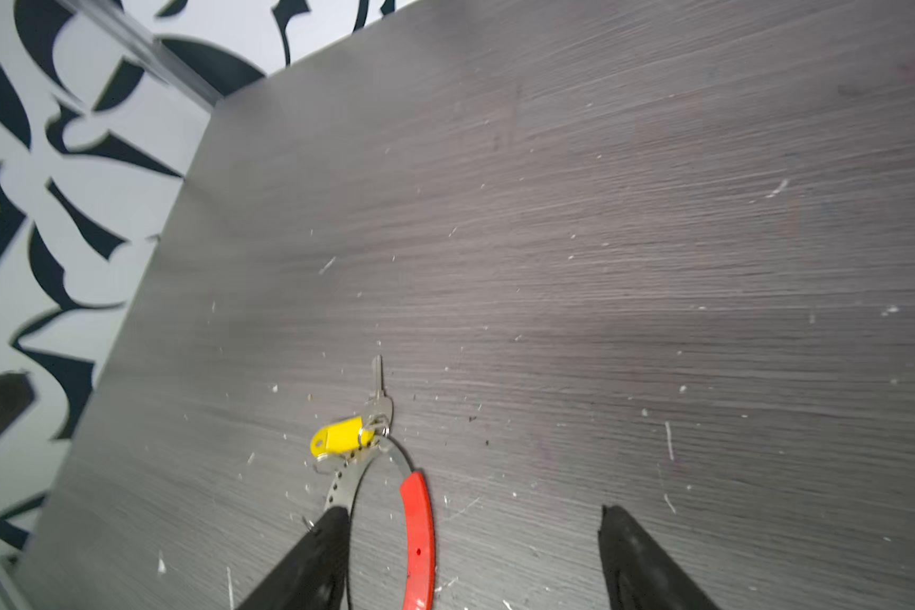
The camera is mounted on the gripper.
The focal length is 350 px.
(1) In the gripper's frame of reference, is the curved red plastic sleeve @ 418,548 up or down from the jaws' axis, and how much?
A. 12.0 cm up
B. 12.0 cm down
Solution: B.
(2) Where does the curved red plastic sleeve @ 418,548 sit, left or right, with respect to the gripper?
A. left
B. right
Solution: A.
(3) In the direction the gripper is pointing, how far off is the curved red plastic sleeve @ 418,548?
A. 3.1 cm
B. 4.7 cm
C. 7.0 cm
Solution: C.
